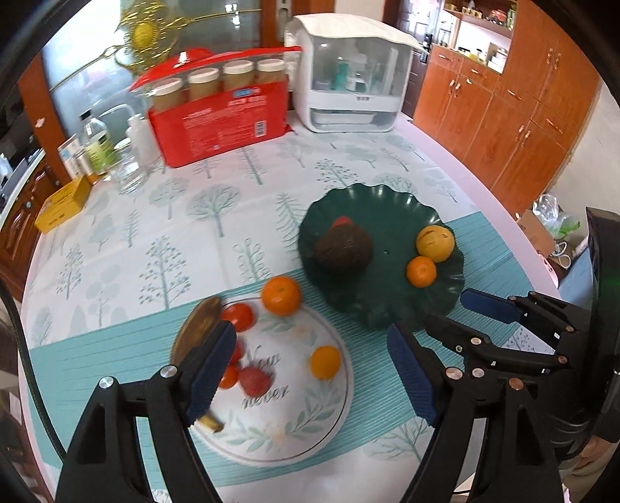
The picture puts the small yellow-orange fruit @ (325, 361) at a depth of 221 millimeters.
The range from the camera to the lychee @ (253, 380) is 206 millimeters.
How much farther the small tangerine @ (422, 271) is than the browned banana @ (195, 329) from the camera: 44 millimeters.
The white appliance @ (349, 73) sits 392 millimeters from the camera.
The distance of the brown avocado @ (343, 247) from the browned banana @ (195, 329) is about 185 millimeters.
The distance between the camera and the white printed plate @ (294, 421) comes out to 207 millimeters.
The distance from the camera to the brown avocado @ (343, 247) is 264 millimeters.
